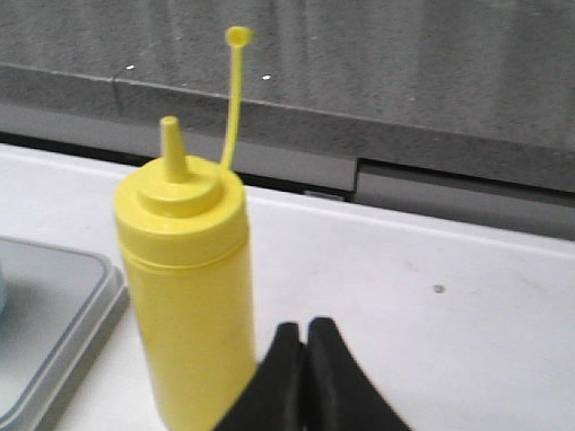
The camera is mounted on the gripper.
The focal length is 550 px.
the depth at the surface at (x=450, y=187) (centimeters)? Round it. 50 cm
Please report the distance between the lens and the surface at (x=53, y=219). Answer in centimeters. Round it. 50 cm
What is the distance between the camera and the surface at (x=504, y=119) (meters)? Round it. 0.47 m
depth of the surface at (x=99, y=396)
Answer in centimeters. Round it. 36 cm
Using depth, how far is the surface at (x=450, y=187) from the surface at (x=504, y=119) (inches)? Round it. 3 in
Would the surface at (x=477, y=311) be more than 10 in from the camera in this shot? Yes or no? yes
